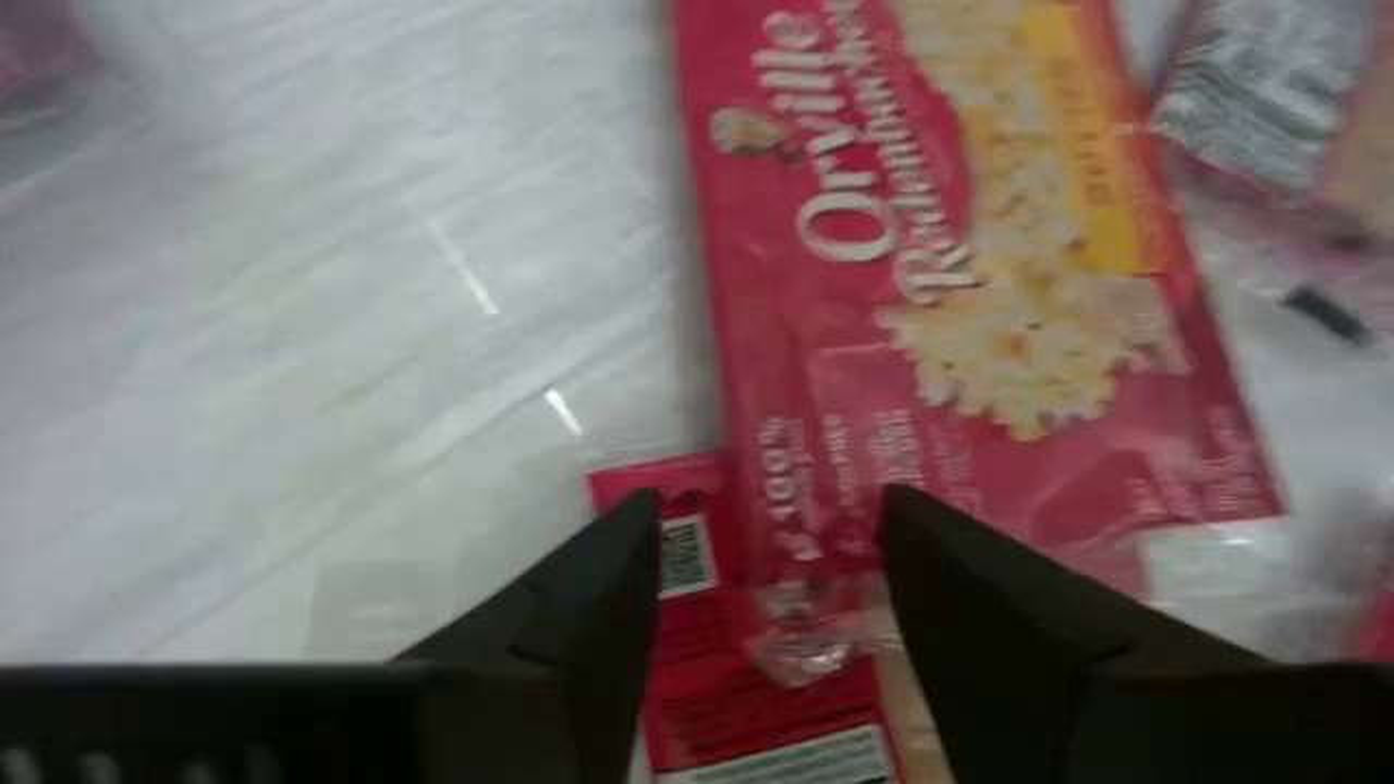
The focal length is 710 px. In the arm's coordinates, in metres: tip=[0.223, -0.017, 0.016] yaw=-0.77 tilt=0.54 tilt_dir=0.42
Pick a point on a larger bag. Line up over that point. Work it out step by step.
Larger bag: pixel (959, 262)
Where the gripper would land: (742, 520)
Offset right in the picture ≈ 0.047 m
Offset up in the picture ≈ 0.052 m
Picture right, in the arm's axes = (cos(yaw), sin(yaw)) = (cos(-0.77), sin(-0.77)) = (0.718, -0.696)
Picture up, in the arm's axes = (-sin(yaw), cos(yaw)) = (0.696, 0.718)
Move = offset right × picture right + offset up × picture up = 0.047 × (0.718, -0.696) + 0.052 × (0.696, 0.718) = (0.070, 0.005) m
New position = tip + move = (0.223, -0.017) + (0.070, 0.005) = (0.293, -0.012) m
Length of the move = √(0.070² + 0.005²) = 0.070 m
Lined up before moving (within 0.02 m)? 0.070 ≥ 0.02, so no
